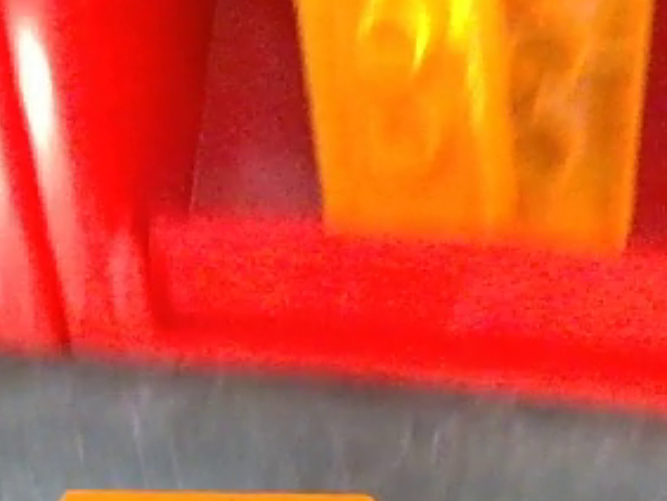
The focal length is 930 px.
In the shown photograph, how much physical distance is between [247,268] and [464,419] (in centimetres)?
6.0

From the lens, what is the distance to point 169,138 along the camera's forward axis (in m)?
0.16

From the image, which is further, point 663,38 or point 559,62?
point 663,38

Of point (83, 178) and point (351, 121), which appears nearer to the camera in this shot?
point (83, 178)

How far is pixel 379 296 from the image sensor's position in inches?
5.54

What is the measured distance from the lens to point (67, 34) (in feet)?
0.38

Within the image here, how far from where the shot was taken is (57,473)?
176mm

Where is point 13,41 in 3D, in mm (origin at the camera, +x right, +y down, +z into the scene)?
(-41, -27, 115)

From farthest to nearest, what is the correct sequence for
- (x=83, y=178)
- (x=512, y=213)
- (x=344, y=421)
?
1. (x=344, y=421)
2. (x=512, y=213)
3. (x=83, y=178)

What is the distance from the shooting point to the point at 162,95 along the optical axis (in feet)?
0.52

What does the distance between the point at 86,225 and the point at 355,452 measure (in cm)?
7.2

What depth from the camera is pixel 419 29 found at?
0.15 m

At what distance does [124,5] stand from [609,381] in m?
0.09

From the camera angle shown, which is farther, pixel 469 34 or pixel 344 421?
pixel 344 421

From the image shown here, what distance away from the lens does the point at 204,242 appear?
137mm

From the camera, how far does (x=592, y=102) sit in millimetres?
159

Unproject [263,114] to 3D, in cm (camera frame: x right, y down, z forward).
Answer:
(-1.4, -2.7, 18.7)

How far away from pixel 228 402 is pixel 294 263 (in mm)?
51

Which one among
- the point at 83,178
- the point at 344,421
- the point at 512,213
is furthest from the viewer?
the point at 344,421

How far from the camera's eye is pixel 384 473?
0.572 feet

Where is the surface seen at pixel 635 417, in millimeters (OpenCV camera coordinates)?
(55, 31, 175)

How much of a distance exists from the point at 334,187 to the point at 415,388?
0.04 meters
